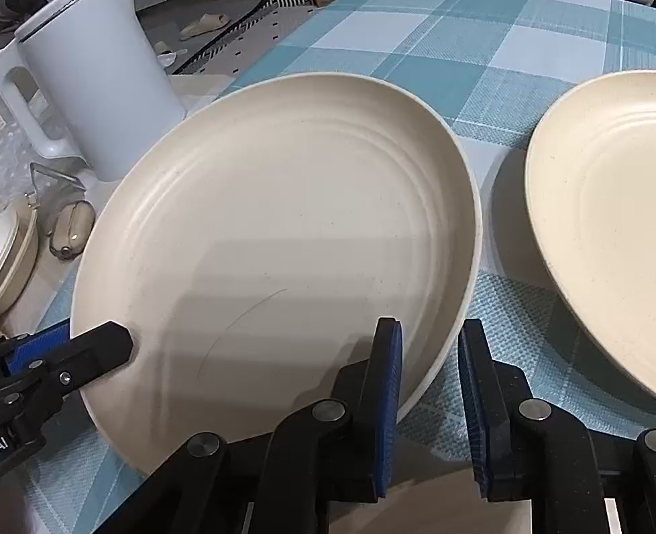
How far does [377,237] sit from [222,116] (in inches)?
4.33

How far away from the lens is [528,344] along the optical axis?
15.7cm

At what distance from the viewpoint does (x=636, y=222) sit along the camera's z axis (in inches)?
5.82

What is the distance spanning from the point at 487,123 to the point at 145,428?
24.7 centimetres

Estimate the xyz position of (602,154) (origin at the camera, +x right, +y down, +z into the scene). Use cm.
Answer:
(13.8, -5.6, 16.9)

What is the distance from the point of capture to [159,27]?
2185 mm

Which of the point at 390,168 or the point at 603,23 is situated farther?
the point at 603,23

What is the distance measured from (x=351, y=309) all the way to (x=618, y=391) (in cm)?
11.6

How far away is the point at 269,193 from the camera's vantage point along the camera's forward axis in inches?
7.99

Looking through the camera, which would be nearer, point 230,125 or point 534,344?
point 534,344

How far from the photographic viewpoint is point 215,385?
16.2 centimetres

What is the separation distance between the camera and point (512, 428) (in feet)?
0.229

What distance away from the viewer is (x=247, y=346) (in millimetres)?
170

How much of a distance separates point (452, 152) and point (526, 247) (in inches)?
2.43

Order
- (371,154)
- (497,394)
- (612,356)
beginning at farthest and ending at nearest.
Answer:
(371,154), (612,356), (497,394)

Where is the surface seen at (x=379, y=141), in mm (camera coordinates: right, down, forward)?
(24, -61, 194)

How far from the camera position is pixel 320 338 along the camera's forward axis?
6.44 inches

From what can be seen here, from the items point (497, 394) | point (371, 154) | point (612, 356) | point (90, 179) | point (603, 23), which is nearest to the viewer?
point (497, 394)

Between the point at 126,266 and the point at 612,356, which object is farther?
the point at 126,266

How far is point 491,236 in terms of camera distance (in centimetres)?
18.8

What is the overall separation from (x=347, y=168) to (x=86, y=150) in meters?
0.351

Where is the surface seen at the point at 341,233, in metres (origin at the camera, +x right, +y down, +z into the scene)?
(0.006, -0.015, 0.183)

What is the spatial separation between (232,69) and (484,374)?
165.4 cm
